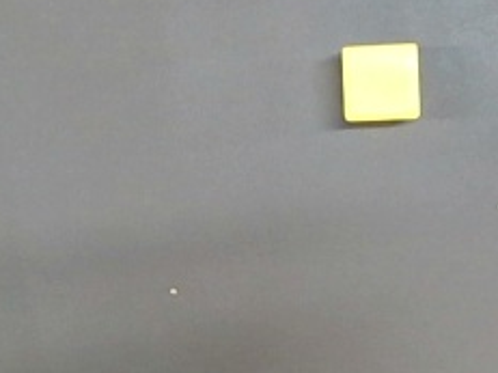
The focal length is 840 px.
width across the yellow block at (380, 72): 50 millimeters
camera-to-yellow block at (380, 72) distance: 552 millimeters
